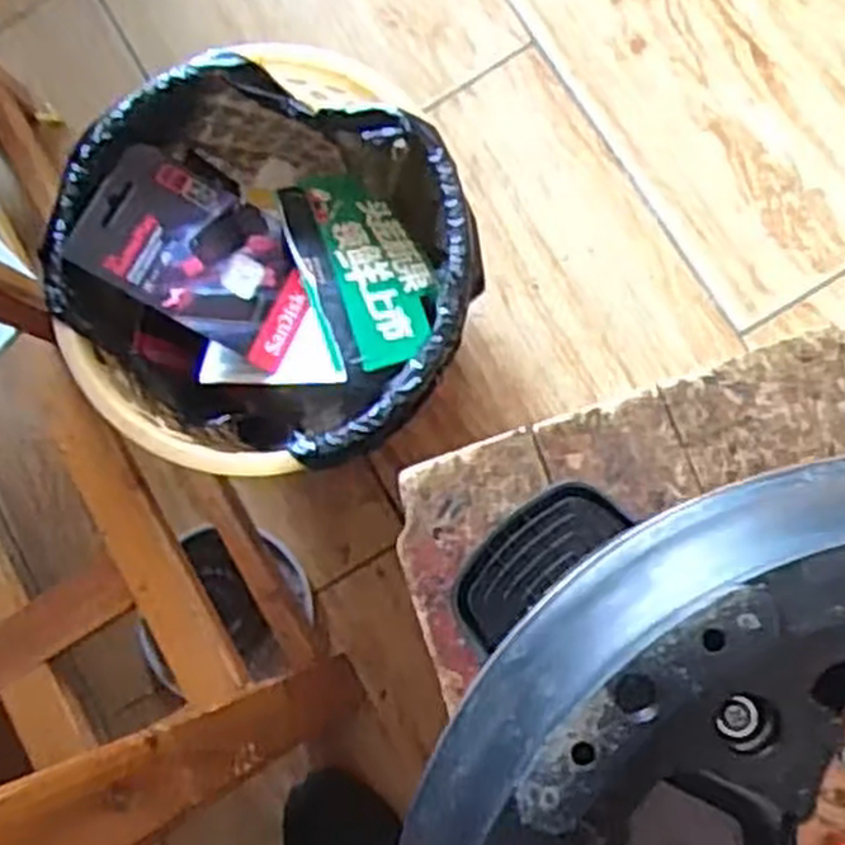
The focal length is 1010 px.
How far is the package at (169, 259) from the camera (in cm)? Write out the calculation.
Endpoints: (90, 197), (305, 314)
Real size: about 15.9 cm
Size in pixels = sqrt((305 - 90)^2 + (314 - 197)^2) = 245 px
Depth = focal length * real size / size in pixels = 1010 * 15.9 / 245 = 65.5 cm
